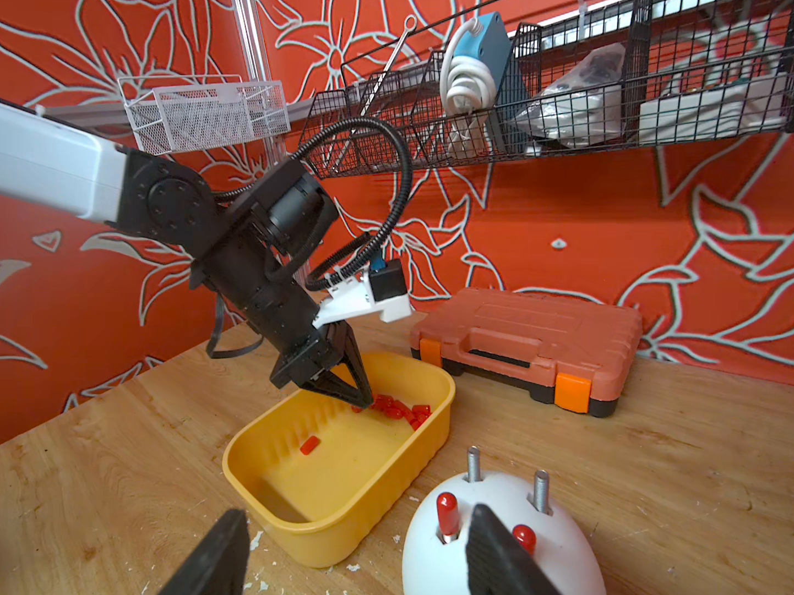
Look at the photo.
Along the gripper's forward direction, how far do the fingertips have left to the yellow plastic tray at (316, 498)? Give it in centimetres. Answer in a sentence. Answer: The approach depth from the fingertips to the yellow plastic tray at (316, 498) is about 20.6 cm.
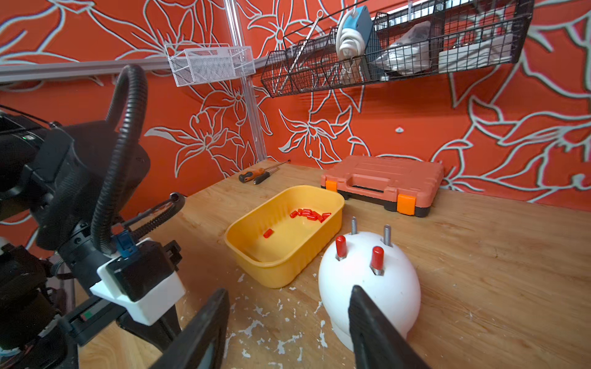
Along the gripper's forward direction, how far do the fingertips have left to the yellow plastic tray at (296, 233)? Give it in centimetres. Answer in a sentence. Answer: The approach depth from the fingertips to the yellow plastic tray at (296, 233) is about 31.0 cm.
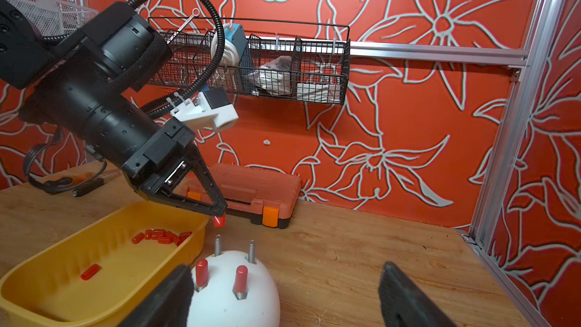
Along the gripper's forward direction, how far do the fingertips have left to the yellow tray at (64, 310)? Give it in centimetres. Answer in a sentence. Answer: The approach depth from the fingertips to the yellow tray at (64, 310) is about 11.9 cm.
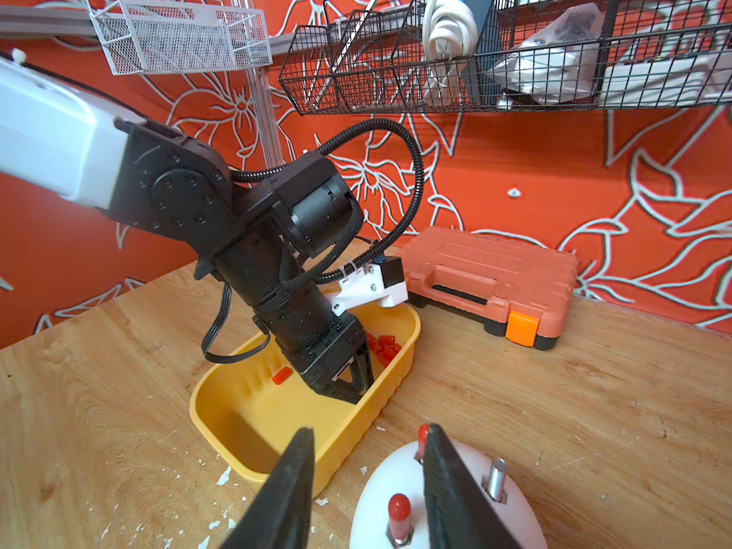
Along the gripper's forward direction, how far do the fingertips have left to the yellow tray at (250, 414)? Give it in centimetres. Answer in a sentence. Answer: The approach depth from the fingertips to the yellow tray at (250, 414) is about 18.4 cm.
